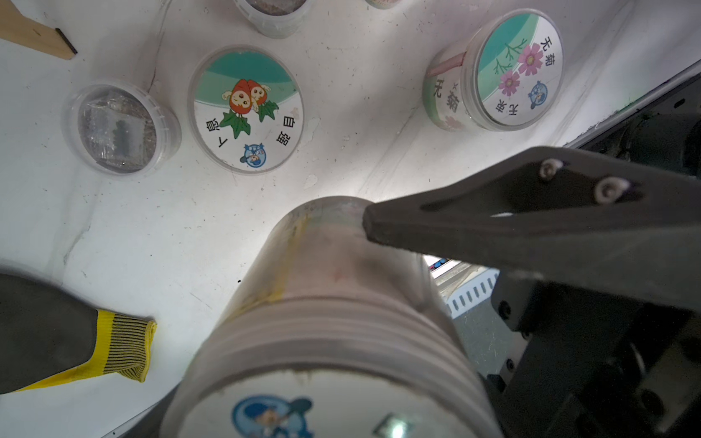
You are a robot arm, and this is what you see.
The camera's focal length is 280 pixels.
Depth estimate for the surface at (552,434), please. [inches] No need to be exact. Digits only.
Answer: 4
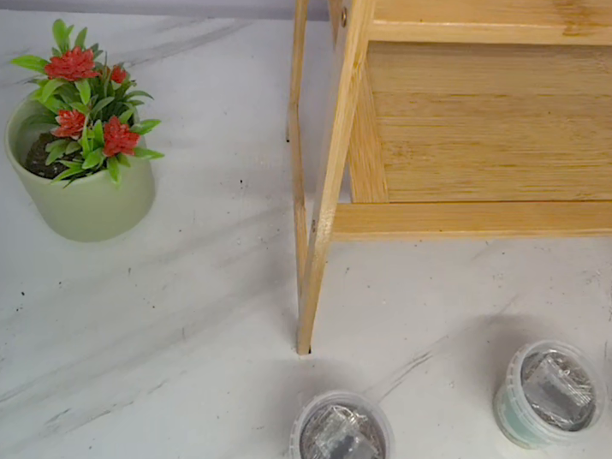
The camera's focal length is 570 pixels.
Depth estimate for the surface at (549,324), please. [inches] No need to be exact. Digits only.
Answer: 20
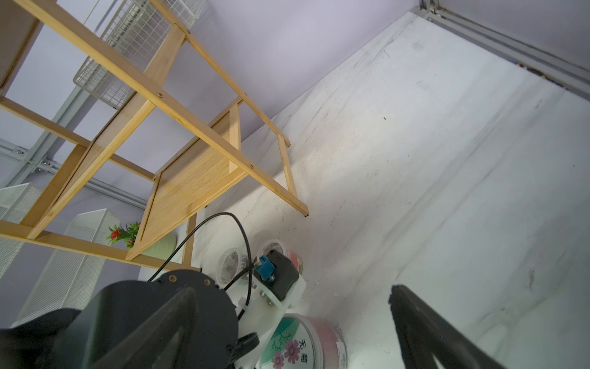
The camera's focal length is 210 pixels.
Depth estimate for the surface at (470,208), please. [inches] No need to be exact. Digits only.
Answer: 11
